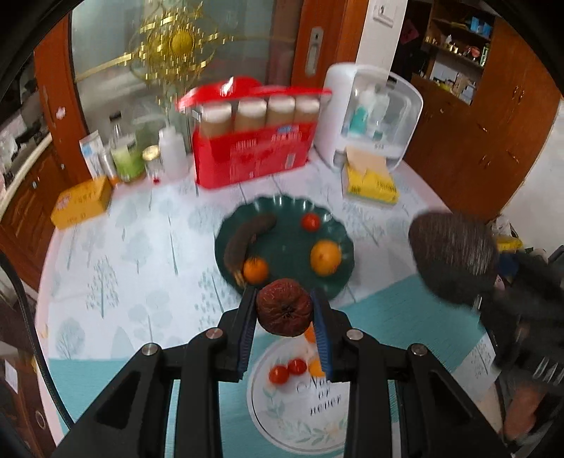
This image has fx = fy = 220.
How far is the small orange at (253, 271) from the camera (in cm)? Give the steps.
Actual size ≈ 3.9 cm
Edge pixels: (243, 271), (268, 271)
Size in pixels = 268 − 243 = 25 px
Depth = focal length × actual size / size in pixels = 220 × 3.9 / 25 = 34.3 cm
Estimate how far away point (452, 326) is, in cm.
31.2
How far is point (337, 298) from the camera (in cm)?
33.9
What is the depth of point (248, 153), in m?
0.410
